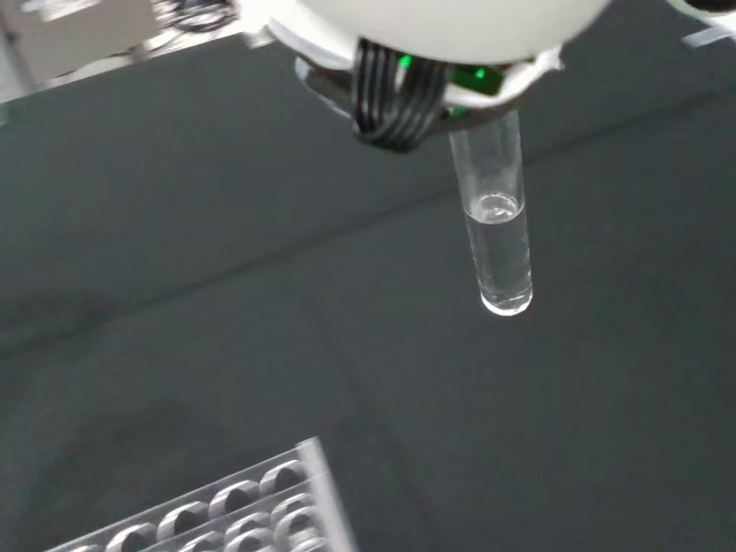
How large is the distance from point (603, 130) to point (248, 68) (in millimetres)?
354

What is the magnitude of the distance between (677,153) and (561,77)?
0.143 meters

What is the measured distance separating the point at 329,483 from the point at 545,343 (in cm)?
17.0

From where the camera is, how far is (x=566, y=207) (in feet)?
1.818

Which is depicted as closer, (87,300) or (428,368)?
(428,368)

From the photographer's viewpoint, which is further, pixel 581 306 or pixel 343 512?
pixel 581 306

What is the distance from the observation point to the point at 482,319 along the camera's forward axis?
1.589ft

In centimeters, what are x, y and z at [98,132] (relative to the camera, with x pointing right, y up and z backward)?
(-25.5, 13.5, -66.3)

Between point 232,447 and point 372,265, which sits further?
point 372,265

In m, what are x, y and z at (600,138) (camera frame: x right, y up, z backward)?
(0.197, 0.119, -0.608)

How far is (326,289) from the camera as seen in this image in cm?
51.2

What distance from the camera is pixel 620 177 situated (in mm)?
573

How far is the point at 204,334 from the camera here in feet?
1.613

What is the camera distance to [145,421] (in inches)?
17.60

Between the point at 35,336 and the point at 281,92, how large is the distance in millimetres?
327

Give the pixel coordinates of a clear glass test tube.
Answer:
(496, 224)

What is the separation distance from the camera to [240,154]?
62.7 centimetres

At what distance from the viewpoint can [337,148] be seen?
0.624 m
